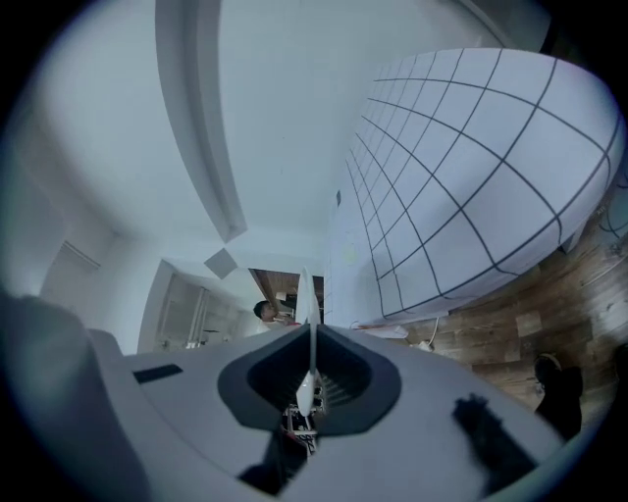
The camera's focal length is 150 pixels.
the point at (183, 247) camera range ... 975 millimeters
distance from camera to the point at (222, 316) ... 3969 millimeters
nearer item, the point at (257, 246) vs the point at (247, 125) ... the point at (247, 125)
the point at (247, 293) camera distance ... 2720 millimeters
foreground pick, the point at (398, 169) vs the point at (276, 287) ... the point at (398, 169)
